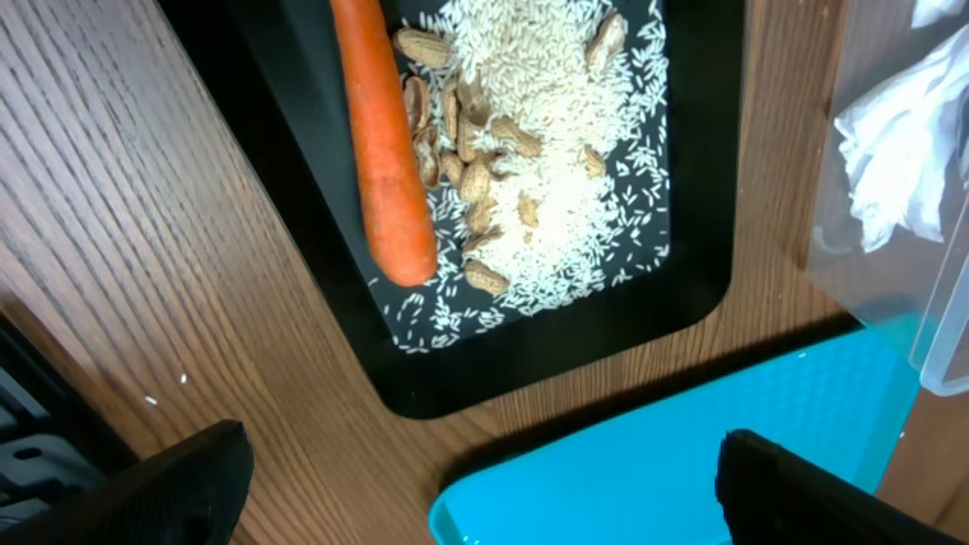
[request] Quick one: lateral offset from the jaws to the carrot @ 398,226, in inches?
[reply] Roughly 1.4 inches to the left for the carrot @ 398,226.
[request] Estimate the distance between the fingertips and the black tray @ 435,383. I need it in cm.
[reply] Looks like 17.8 centimetres.
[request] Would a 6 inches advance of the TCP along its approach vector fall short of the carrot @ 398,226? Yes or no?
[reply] No
